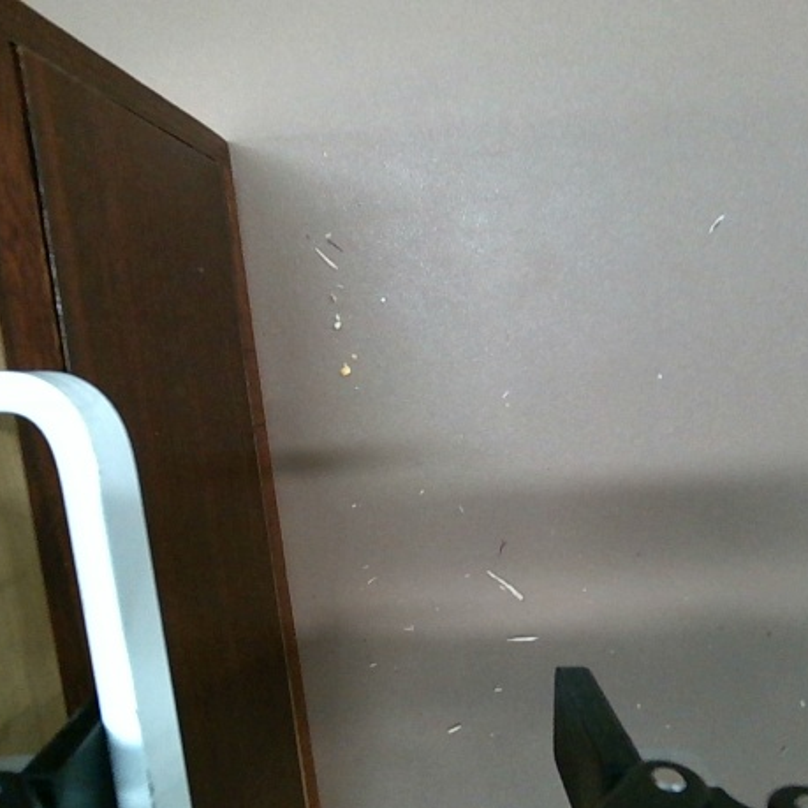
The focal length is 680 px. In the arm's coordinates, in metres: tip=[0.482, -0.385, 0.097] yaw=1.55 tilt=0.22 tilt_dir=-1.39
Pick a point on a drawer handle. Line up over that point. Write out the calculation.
Drawer handle: pixel (97, 583)
Going straight down, the gripper lands at: (430, 554)
Offset right in the image: about -0.032 m
Offset up in the image: about 0.042 m (as if seen from straight overhead; perspective puts the point's pixel below the landing spot)
Image right, in the arm's axes = (cos(yaw), sin(yaw)) = (cos(1.55), sin(1.55)) = (0.021, 1.000)
Image up, in the arm's axes = (-sin(yaw), cos(yaw)) = (-1.000, 0.021)
Move = offset right * image right + offset up * image up = -0.032 * (0.021, 1.000) + 0.042 * (-1.000, 0.021) = (-0.043, -0.031) m
Target = tip + move = (0.482, -0.385) + (-0.043, -0.031) = (0.439, -0.416) m
Distance to move = sqrt((-0.043)^2 + (-0.031)^2) = 0.053 m
Lined up to begin with (within 0.02 m)? 0.053 >= 0.02, so no
